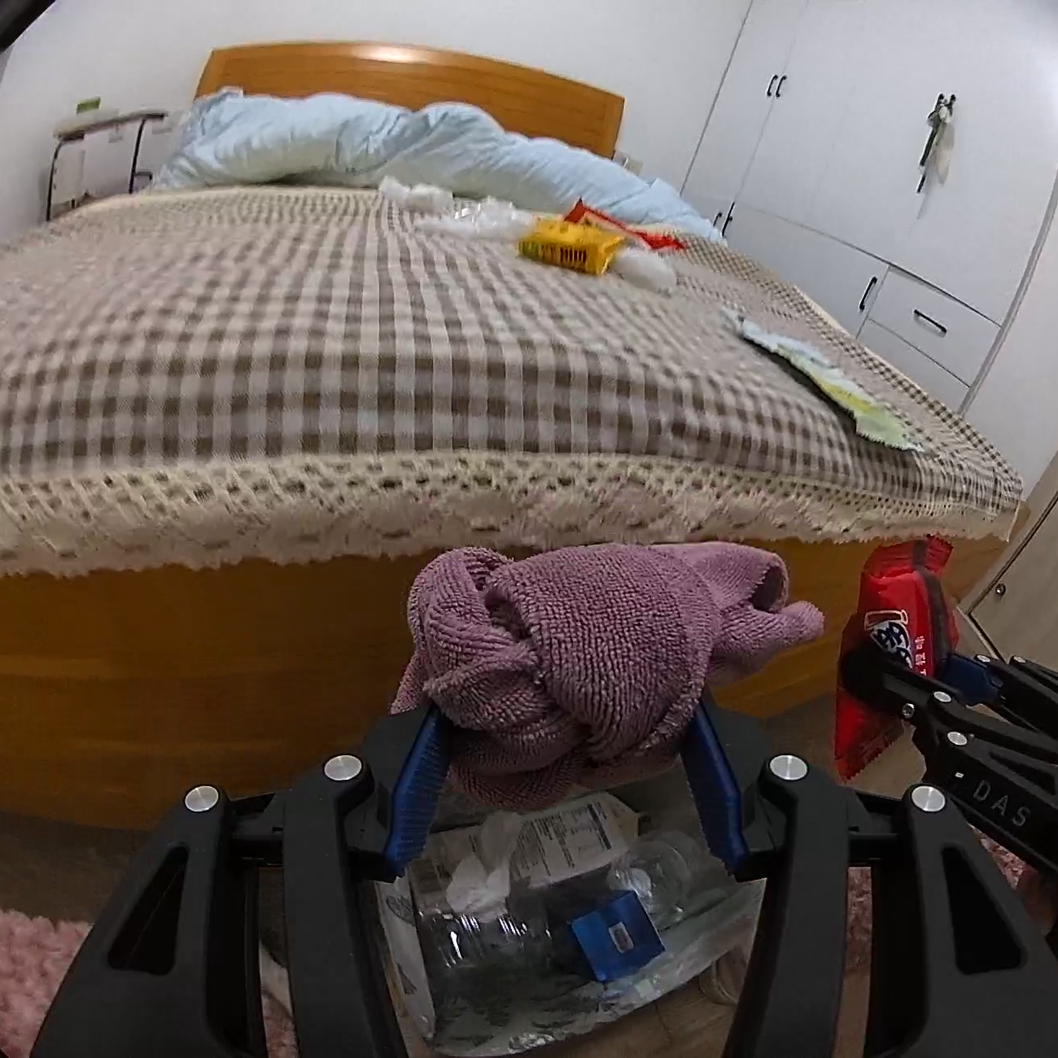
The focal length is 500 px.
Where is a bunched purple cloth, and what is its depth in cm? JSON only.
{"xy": [570, 652], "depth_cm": 9.0}
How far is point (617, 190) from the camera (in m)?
0.879
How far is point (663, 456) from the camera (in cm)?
19.5
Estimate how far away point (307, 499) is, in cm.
14.1
